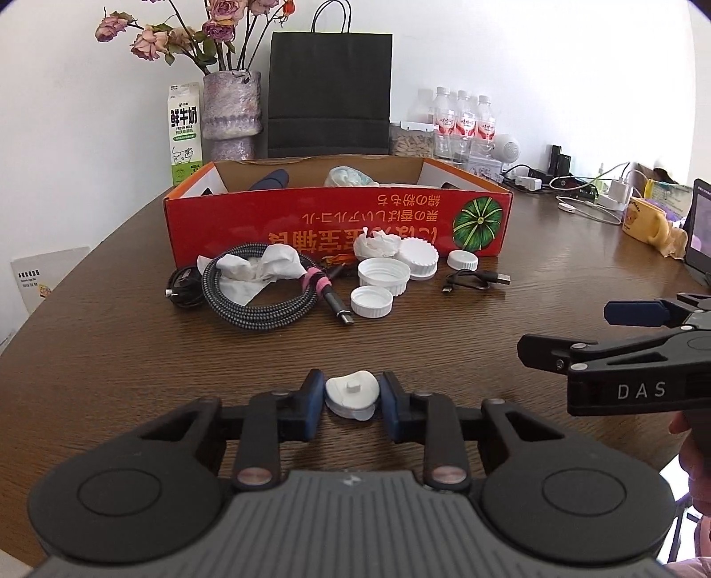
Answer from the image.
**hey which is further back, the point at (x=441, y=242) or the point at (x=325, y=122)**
point at (x=325, y=122)

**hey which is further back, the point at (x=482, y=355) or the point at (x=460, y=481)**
point at (x=482, y=355)

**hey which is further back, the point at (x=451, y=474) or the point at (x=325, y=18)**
point at (x=325, y=18)

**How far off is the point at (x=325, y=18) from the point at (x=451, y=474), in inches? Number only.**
33.5

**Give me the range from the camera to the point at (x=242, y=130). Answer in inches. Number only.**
23.4

